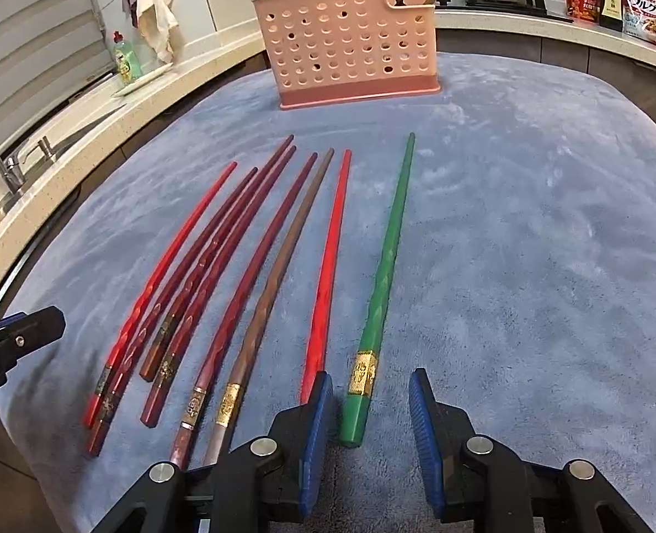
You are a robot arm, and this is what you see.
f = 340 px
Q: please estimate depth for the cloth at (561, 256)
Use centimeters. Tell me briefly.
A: Close to 15.1 centimeters.
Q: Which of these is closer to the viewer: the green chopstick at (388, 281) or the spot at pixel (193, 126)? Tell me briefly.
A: The green chopstick at (388, 281) is nearer the lens.
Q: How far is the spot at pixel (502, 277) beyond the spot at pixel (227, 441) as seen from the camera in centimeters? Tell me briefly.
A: I'd say 2.7 centimeters.
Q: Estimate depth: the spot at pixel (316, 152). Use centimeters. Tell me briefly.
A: It's roughly 27.4 centimeters from the lens.
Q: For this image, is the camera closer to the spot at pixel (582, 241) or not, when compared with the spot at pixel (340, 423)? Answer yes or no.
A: no
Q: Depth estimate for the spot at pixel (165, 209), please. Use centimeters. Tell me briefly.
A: The depth is 27.2 centimeters.
